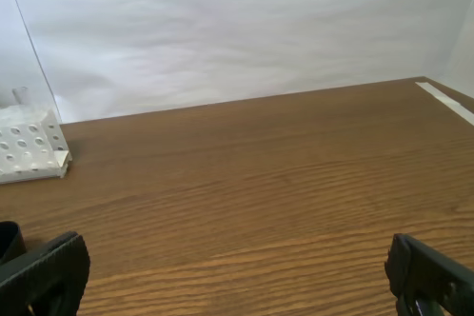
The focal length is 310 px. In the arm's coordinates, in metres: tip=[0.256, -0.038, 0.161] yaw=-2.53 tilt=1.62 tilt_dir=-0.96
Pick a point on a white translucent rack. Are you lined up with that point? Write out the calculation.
White translucent rack: at (0, 145)
Going straight down, the gripper lands: below the image
Offset right in the image: about -0.342 m
Offset up in the image: about 0.266 m
Image right, in the arm's axes = (cos(yaw), sin(yaw)) = (cos(-2.53), sin(-2.53)) = (-0.819, -0.574)
Image up, in the arm's axes = (-sin(yaw), cos(yaw)) = (0.574, -0.819)
Move = offset right * image right + offset up * image up = -0.342 * (-0.819, -0.574) + 0.266 * (0.574, -0.819) = (0.433, -0.022) m
Goal = tip + move = (0.256, -0.038) + (0.433, -0.022) = (0.689, -0.060) m
Distance to move = sqrt(0.433^2 + (-0.022)^2) = 0.434 m
Lined up (within 0.02 m)? 0.434 >= 0.02, so no
